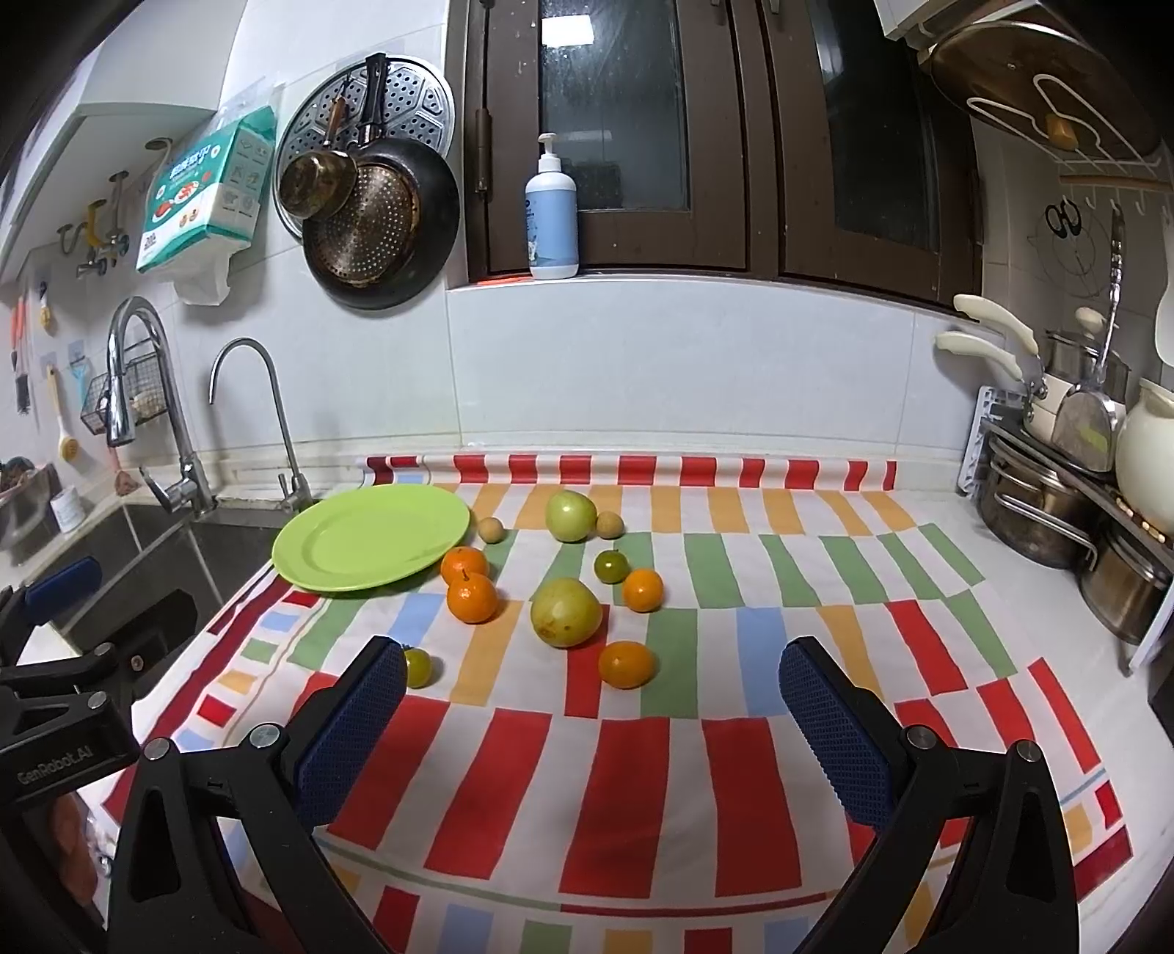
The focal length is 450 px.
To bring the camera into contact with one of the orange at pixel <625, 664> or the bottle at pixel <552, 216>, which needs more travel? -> The bottle
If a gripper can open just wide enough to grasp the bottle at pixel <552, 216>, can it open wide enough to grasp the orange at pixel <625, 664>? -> Yes
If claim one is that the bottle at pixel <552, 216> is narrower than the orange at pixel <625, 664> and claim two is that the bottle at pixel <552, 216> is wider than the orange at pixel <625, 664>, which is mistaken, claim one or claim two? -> Claim one
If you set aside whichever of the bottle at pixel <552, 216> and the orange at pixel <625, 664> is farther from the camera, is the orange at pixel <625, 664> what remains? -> Yes
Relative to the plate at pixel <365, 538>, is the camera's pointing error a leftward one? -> No
